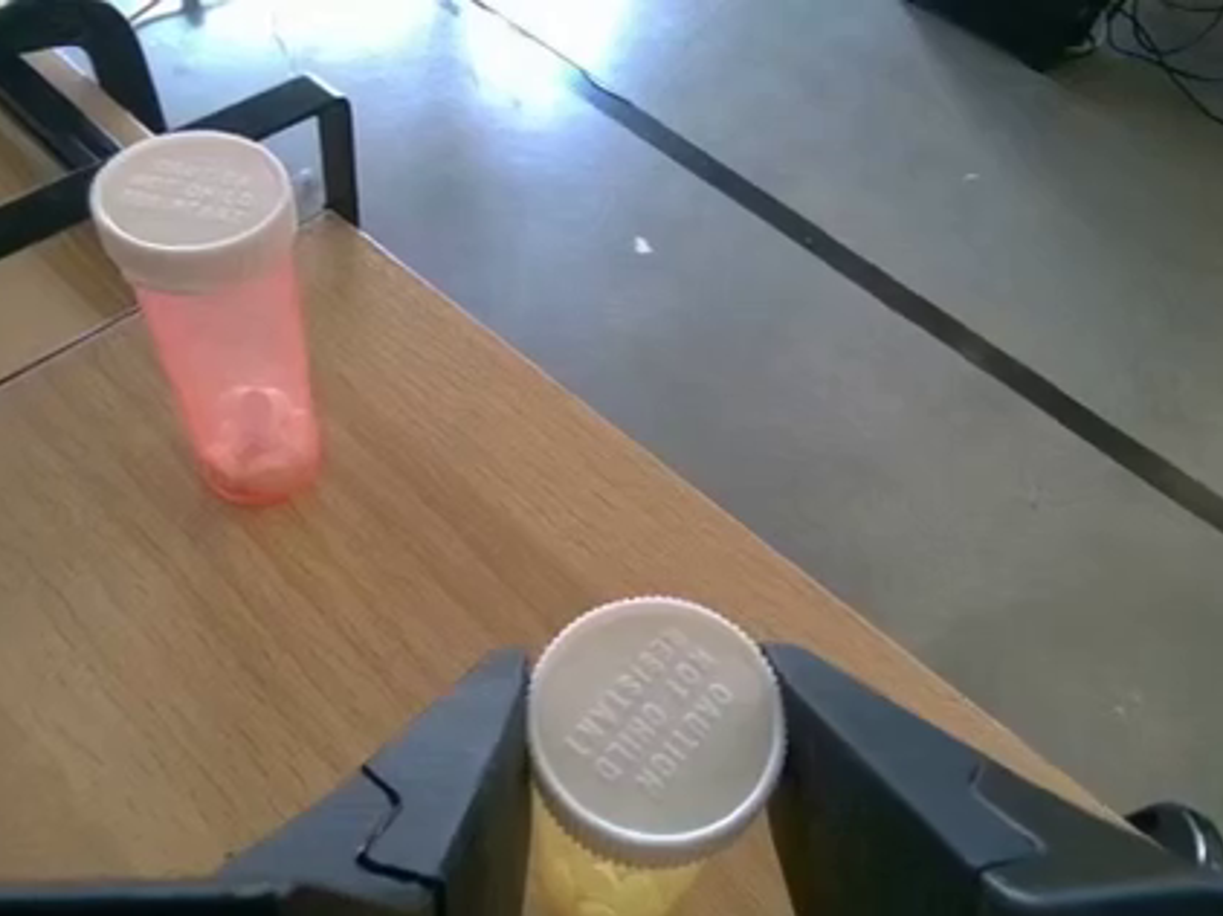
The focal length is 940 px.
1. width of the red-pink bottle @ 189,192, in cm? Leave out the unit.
2.4
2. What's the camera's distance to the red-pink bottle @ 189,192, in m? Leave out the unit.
0.128
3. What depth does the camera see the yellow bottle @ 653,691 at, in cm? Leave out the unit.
9.5
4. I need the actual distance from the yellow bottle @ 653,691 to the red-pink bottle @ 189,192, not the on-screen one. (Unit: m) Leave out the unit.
0.093
